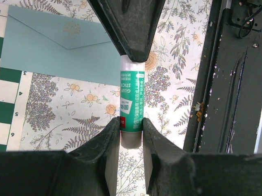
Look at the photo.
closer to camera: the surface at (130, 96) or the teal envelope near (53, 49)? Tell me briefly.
Looks like the surface at (130, 96).

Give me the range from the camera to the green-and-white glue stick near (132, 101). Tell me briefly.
I'd estimate 13.4 centimetres.

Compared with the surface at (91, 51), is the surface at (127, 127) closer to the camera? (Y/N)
Y

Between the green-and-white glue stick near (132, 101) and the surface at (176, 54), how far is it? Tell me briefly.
I get 24.5 centimetres.

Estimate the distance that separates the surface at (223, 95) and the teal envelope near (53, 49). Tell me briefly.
Around 33.9 centimetres.

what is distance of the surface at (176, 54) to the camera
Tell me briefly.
Close to 34.4 centimetres.

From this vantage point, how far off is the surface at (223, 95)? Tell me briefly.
35.3 centimetres.

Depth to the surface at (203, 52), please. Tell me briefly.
Somewhere near 35.4 centimetres.

